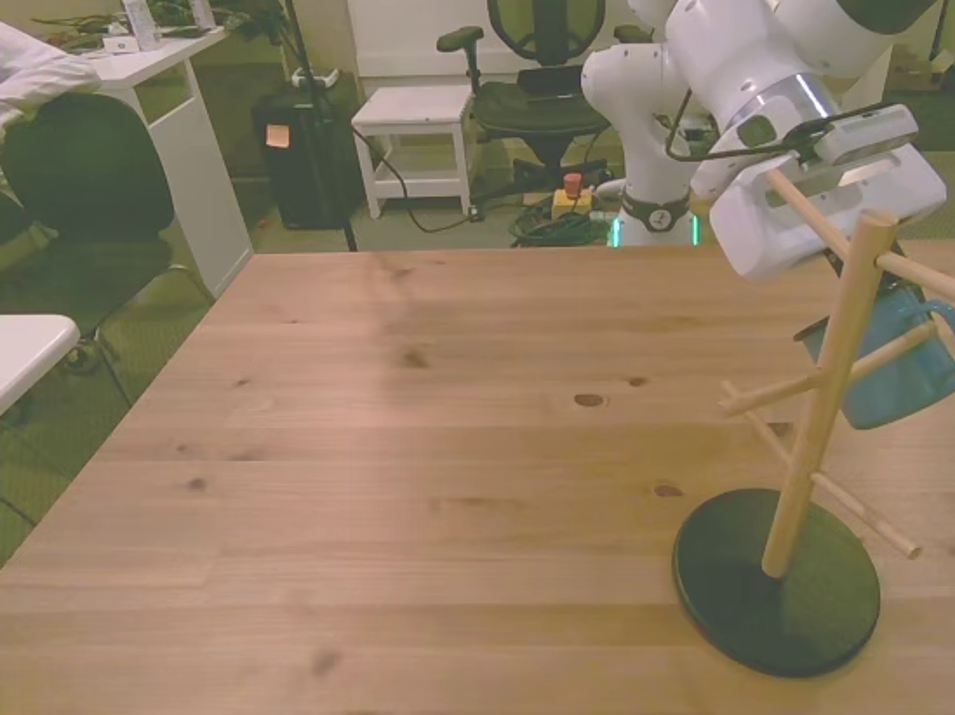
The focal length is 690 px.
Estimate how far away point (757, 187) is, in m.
0.50
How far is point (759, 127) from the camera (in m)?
0.50
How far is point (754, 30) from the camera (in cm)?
53.2
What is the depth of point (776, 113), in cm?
50.7
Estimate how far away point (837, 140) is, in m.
0.53
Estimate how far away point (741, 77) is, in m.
0.53
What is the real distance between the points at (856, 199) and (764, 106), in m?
0.10
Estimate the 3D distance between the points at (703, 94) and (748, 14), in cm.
6.8
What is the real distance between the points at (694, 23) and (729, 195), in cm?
16.2
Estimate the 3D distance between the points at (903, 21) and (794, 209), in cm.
17.6
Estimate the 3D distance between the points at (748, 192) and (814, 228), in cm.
5.5
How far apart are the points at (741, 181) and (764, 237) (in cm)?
4.3
